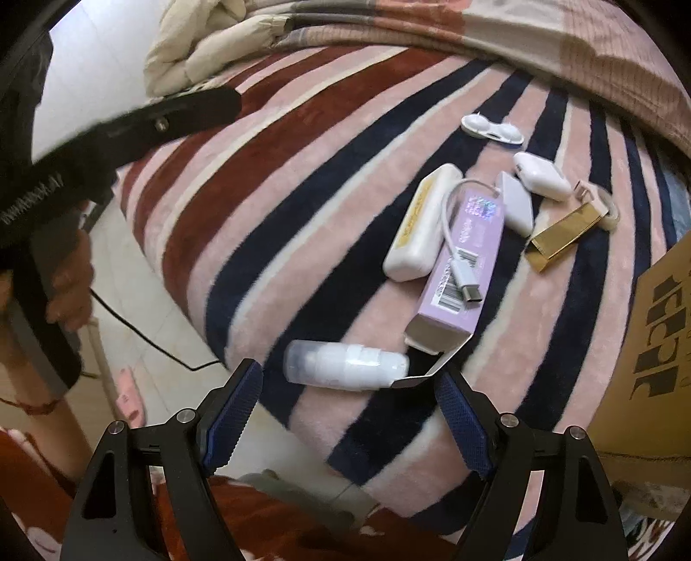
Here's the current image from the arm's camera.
How far does pixel (519, 312) lie from the point of view of this shot (centimeters)?
approximately 13.5 cm
Give me the depth of pixel (280, 99). Measure in centimeters.
approximately 27.2 cm
I want to know how far pixel (385, 268) is from the camera. Measure in centimeters.
approximately 16.0 cm
Pixel (538, 474) — depth (centimeters)?
approximately 9.6 cm
Is pixel (308, 407) or is pixel (326, 213) the farther one from the camera?
pixel (326, 213)
Quick one: depth of pixel (127, 398) (centimeters)?
approximately 77.5 cm
In three-dimensional space, how far apart are pixel (326, 213) and pixel (538, 474) (centimeters)?
approximately 22.5 cm
